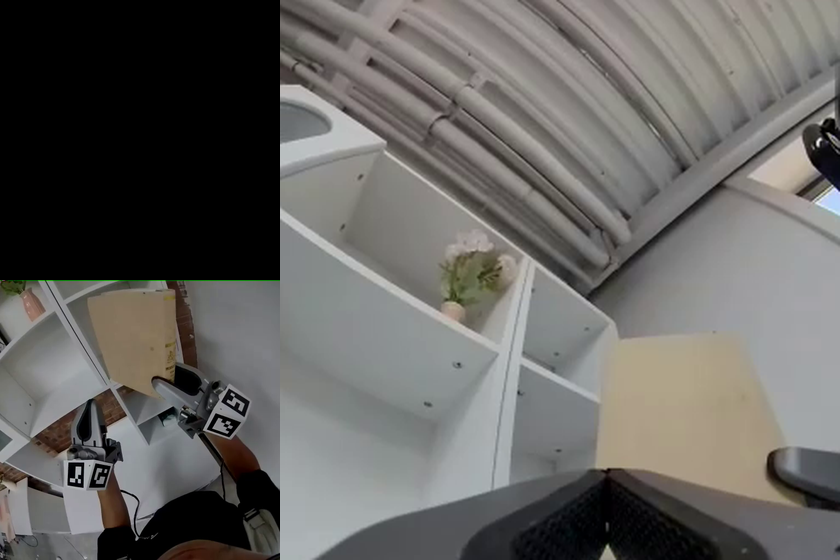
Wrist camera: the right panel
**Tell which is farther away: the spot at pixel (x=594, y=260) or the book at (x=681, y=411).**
That's the spot at pixel (x=594, y=260).

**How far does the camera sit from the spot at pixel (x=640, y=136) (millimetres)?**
I'd estimate 1374 millimetres.

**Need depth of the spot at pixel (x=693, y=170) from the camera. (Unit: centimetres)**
Looks like 135.7 centimetres.

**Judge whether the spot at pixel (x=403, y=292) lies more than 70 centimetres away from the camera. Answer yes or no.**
no

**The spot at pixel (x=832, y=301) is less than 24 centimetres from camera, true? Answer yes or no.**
no

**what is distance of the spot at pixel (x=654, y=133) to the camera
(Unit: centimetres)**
It's about 137.2 centimetres away.

